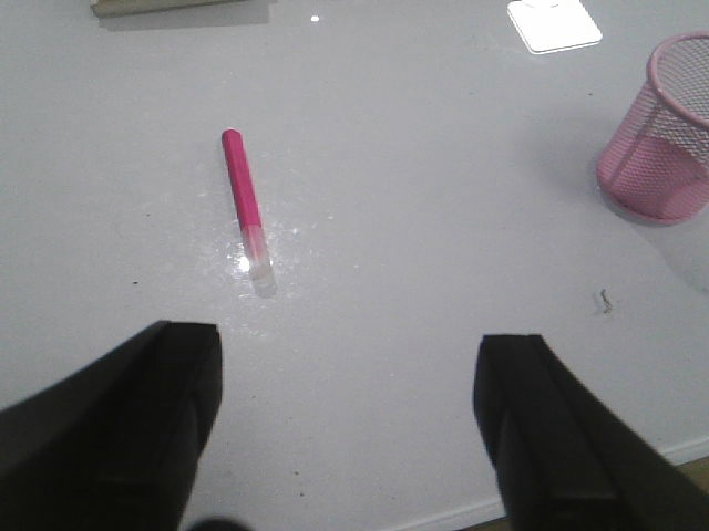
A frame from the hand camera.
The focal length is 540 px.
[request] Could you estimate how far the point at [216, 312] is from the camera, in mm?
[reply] 357mm.
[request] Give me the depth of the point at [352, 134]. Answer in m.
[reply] 0.436m.
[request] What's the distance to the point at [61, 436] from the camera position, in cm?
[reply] 7.2cm.
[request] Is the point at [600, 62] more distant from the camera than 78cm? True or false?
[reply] False.
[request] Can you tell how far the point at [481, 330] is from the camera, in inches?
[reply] 13.8in.
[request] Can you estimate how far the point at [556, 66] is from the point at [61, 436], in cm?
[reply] 48.7cm.
